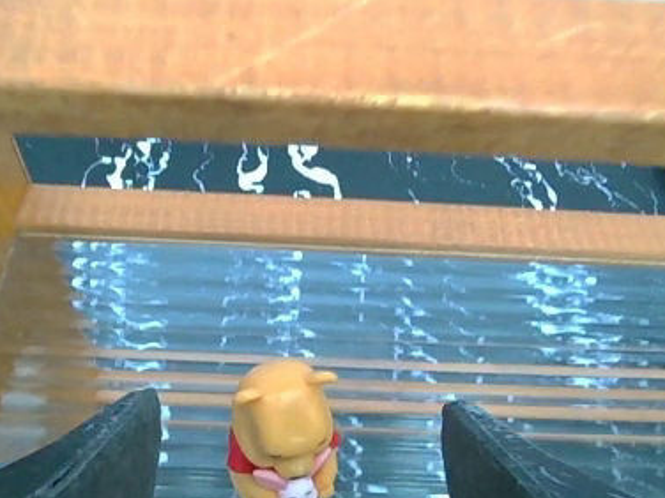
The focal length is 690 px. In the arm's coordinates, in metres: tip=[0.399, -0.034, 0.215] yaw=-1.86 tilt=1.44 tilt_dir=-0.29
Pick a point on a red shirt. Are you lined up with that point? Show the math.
Red shirt: pixel (236, 461)
Spot straight below the gripper: (302, 417)
Offset right in the picture ≈ -0.015 m
Offset up in the picture ≈ -0.001 m
Picture right, in the arm's axes = (cos(yaw), sin(yaw)) = (cos(-1.86), sin(-1.86)) = (-0.285, -0.958)
Picture up, in the arm's axes = (-sin(yaw), cos(yaw)) = (0.958, -0.285)
Move = offset right * picture right + offset up * picture up = -0.015 * (-0.285, -0.958) + (-0.001) * (0.958, -0.285) = (0.003, 0.015) m
Goal = tip + move = (0.399, -0.034) + (0.003, 0.015) = (0.402, -0.019) m
Length of the move = sqrt(0.003^2 + 0.015^2) = 0.015 m
Lined up (within 0.02 m)? 0.015 < 0.02, so yes
